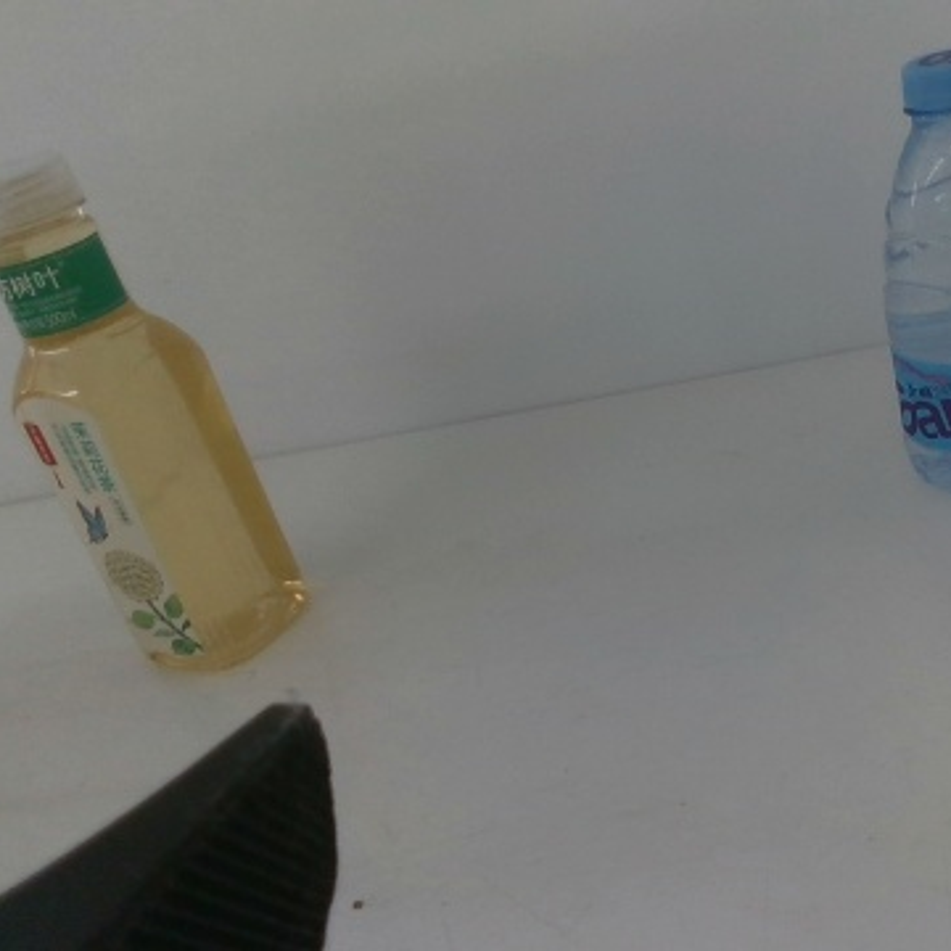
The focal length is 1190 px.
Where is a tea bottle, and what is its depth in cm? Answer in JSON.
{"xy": [143, 453], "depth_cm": 44.5}
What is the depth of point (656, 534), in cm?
49.8
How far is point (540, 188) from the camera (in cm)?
58.6
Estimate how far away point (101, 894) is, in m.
0.082
